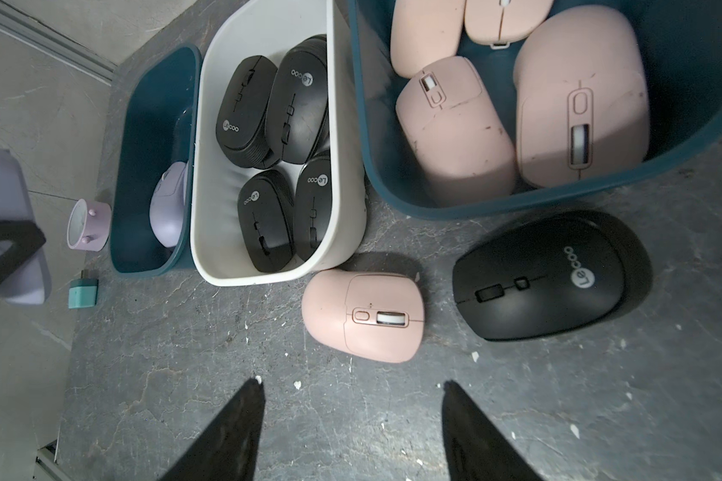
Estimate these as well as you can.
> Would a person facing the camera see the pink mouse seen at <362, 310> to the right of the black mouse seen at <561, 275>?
yes
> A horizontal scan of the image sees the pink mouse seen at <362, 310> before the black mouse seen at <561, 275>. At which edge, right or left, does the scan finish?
right
